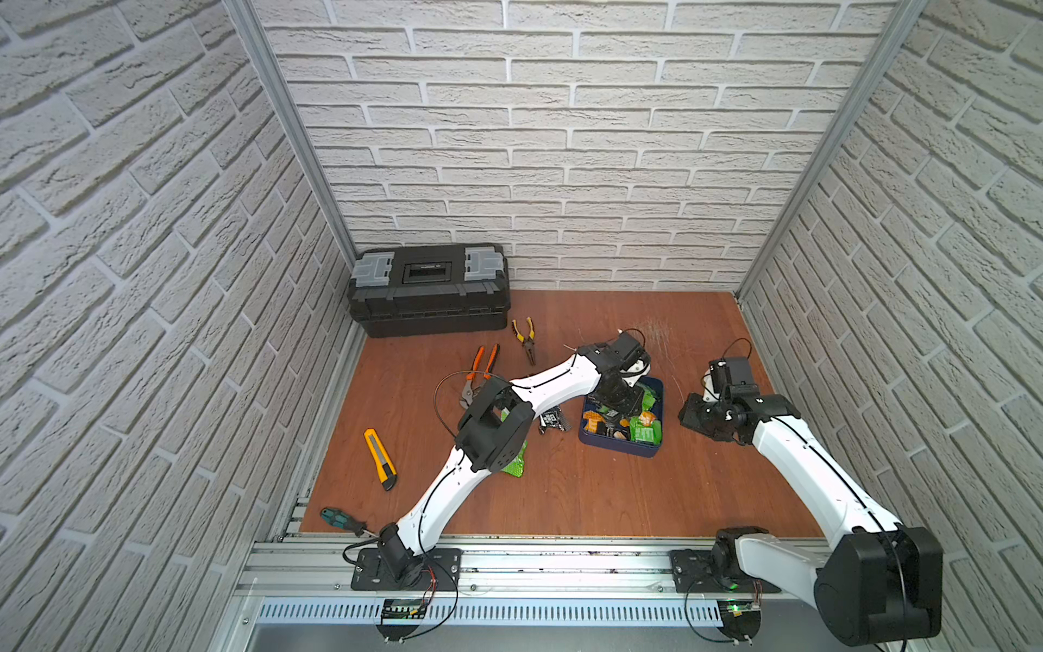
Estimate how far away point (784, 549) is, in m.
0.571
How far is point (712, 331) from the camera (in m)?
1.141
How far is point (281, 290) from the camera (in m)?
0.845
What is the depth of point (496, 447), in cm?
58.6
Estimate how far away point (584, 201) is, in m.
1.033
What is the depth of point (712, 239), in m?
1.131
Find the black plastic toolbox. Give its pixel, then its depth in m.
(450, 287), 1.002 m
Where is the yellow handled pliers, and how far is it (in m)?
(521, 337), 1.108 m
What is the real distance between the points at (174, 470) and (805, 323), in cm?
130.4
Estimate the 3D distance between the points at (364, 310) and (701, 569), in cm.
94.2
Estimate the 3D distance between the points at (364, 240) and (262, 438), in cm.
57.8
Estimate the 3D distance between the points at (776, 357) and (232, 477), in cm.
130.9
